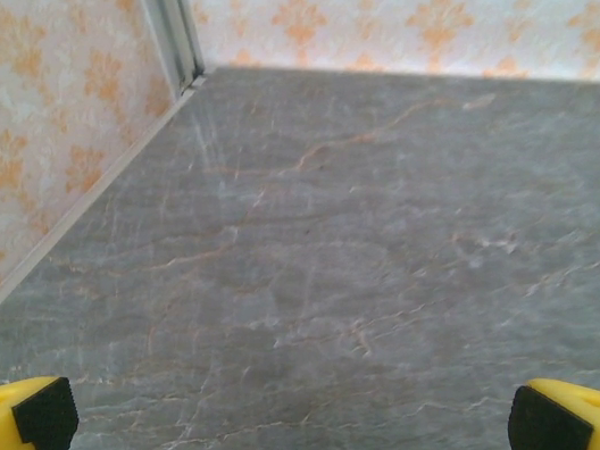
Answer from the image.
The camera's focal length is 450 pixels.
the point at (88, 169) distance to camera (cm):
43.6
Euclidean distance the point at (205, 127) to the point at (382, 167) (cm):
17.0
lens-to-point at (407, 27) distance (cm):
45.3
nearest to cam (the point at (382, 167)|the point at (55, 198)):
point at (382, 167)
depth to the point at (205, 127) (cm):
40.8
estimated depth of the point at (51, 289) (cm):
28.4
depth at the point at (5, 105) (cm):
34.3
